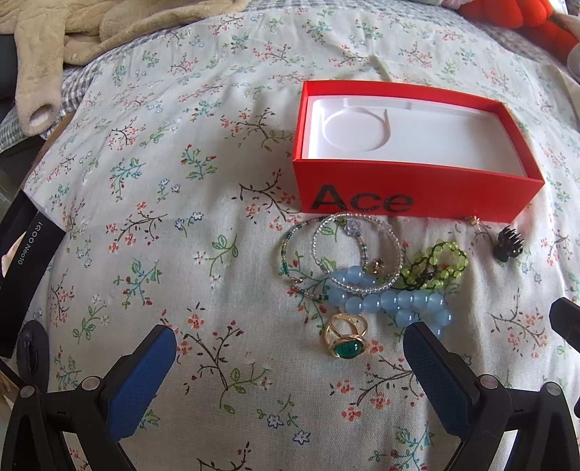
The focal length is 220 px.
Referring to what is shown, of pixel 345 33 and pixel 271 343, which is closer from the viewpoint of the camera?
pixel 271 343

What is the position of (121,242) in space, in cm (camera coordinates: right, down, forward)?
(-14.5, -0.1, 19.5)

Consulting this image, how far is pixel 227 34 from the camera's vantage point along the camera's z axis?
340mm

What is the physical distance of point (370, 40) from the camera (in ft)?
1.037

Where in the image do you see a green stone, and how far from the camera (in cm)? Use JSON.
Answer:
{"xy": [346, 338], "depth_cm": 14.0}

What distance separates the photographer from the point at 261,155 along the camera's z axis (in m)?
0.222

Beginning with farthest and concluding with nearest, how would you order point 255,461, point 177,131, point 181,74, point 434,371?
point 181,74
point 177,131
point 255,461
point 434,371

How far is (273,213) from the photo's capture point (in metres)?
0.197

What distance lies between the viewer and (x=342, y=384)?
5.47 inches

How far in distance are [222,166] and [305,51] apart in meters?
0.268

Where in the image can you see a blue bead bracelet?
[394,302]

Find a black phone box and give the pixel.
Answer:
[21,253]

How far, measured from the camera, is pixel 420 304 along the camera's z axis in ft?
0.500

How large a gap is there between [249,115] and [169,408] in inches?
10.55

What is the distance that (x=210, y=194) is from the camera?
0.681ft

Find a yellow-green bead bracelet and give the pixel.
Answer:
(440, 266)

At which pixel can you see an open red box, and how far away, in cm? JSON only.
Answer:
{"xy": [409, 188], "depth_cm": 15.7}

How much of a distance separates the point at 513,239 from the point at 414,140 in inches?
4.25

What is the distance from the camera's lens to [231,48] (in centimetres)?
34.9

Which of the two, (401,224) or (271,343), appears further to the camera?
(401,224)

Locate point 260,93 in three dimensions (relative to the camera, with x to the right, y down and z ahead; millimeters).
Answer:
(-35, -173, 269)

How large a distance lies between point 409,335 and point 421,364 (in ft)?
0.048
